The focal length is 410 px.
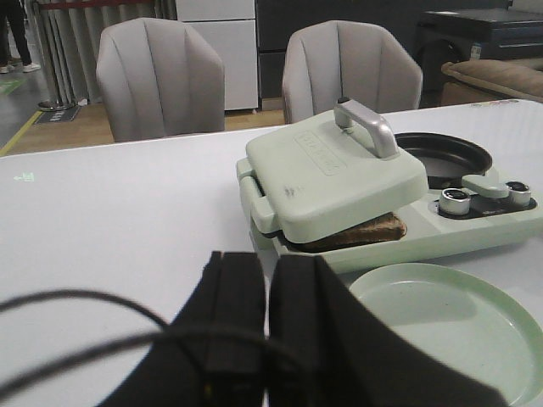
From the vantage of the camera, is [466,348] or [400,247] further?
[400,247]

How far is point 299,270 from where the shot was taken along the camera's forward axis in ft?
0.350

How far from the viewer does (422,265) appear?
1.544ft

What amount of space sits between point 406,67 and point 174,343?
1.447m

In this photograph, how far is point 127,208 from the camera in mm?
652

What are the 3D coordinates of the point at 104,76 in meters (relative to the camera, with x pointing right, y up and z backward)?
(-0.602, 0.389, -1.508)

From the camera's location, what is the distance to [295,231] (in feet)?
1.396

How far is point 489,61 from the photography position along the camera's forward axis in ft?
6.060

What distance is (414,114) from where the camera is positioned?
1.017 meters

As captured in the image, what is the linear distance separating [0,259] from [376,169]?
48.8cm

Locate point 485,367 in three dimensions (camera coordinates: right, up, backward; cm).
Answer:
(18.9, -16.2, -37.2)

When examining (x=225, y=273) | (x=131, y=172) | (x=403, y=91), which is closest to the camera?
(x=225, y=273)

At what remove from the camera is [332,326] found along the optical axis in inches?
3.20

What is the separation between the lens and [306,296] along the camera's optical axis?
0.318ft

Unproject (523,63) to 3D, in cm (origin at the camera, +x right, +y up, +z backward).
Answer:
(120.5, 58.2, -200.8)

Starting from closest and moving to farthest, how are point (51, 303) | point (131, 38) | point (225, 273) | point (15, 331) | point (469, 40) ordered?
point (225, 273) < point (15, 331) < point (51, 303) < point (131, 38) < point (469, 40)

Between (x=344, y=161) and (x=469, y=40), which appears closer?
(x=344, y=161)

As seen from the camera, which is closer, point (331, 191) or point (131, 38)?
point (331, 191)

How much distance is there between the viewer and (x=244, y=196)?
537 millimetres

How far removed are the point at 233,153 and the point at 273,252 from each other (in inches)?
13.56

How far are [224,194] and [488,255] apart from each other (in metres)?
0.389

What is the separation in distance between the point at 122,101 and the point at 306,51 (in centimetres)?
71.7

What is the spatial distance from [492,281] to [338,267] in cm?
18.3
